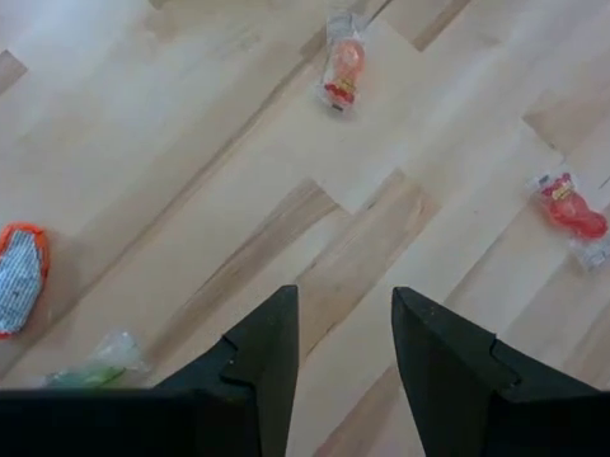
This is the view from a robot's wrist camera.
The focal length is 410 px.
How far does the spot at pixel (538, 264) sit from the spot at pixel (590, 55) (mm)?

168

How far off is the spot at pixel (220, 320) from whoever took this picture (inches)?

10.9

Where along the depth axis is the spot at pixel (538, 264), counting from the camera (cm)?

28.9

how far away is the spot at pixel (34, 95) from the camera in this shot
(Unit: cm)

29.1

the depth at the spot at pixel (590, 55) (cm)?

31.0

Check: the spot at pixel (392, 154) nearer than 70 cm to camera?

yep

